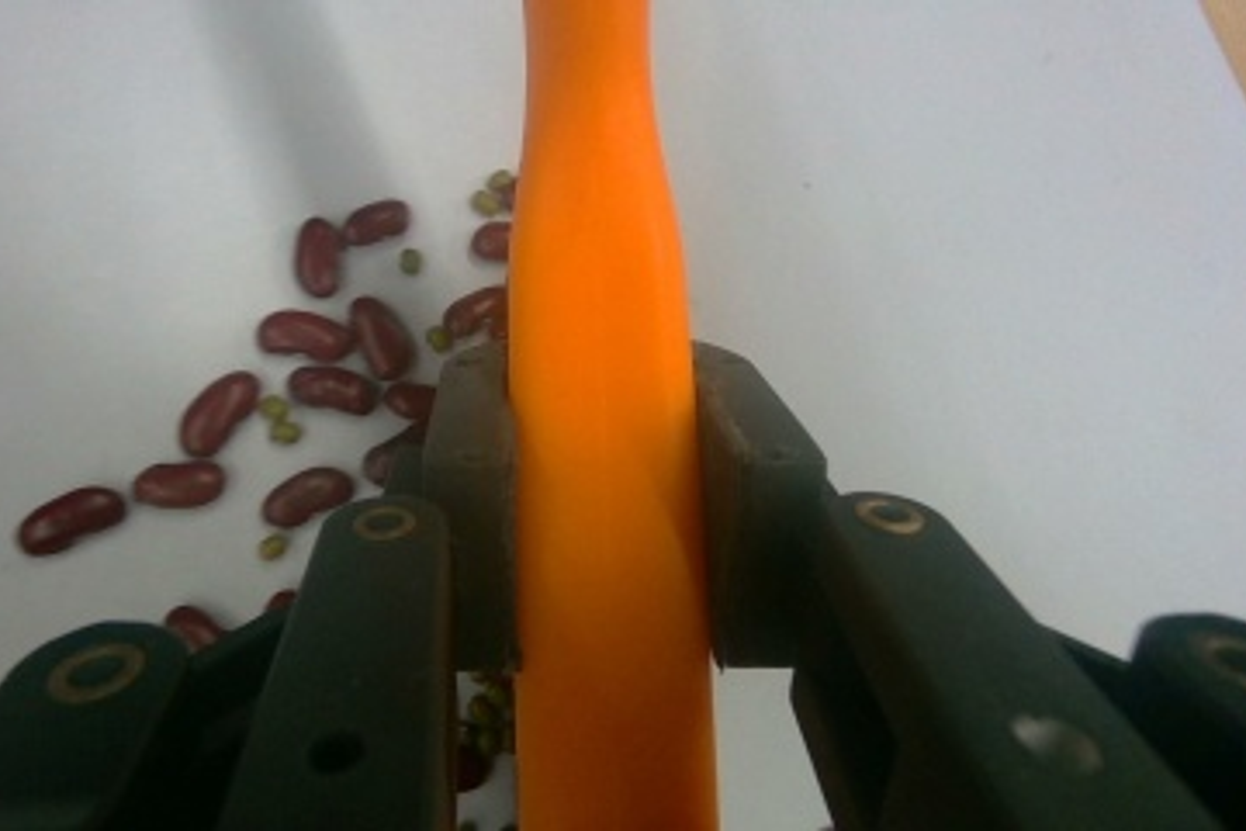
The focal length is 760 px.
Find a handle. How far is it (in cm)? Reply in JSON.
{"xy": [600, 209], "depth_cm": 7.6}
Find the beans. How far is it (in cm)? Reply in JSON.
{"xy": [340, 389], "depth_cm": 13.9}
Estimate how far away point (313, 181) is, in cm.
14.7
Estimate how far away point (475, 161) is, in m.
0.157
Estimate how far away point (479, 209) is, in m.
0.155
